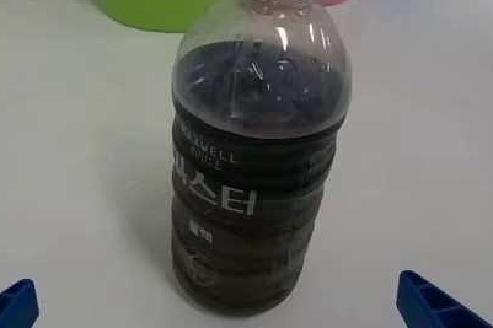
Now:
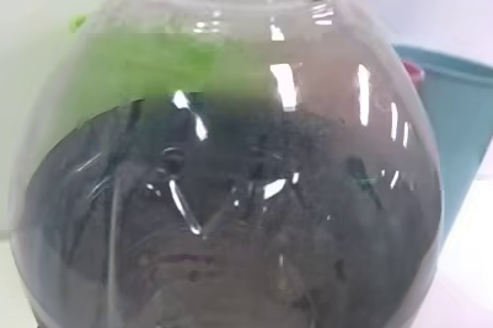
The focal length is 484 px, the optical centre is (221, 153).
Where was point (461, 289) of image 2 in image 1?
out of view
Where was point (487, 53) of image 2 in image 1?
out of view
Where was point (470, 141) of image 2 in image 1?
out of view
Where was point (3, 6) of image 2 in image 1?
out of view
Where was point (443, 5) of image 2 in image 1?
out of view
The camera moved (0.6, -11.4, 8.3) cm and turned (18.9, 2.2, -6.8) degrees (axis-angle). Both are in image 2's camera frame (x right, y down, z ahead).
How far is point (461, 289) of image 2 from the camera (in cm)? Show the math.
In image 1: out of view, so can't triangulate
Depth ~ 55.4 cm
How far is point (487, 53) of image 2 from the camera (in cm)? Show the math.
In image 1: out of view, so can't triangulate
Depth ~ 70.8 cm
